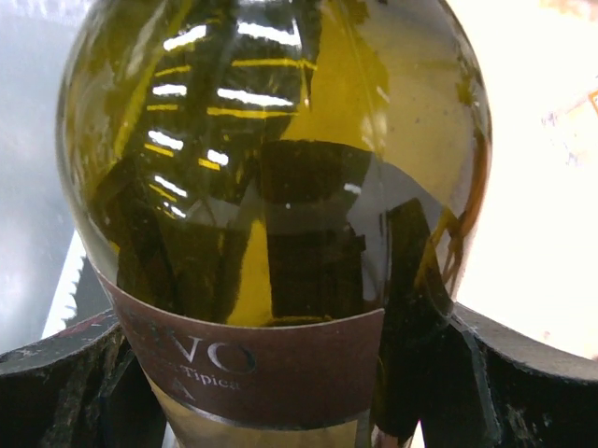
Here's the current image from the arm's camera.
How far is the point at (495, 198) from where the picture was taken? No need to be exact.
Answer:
It's roughly 352 mm from the lens.
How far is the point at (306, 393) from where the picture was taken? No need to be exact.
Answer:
It's roughly 69 mm from the lens.
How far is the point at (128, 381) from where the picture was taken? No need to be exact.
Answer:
It's roughly 95 mm from the lens.
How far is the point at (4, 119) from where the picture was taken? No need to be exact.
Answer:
It's roughly 354 mm from the lens.
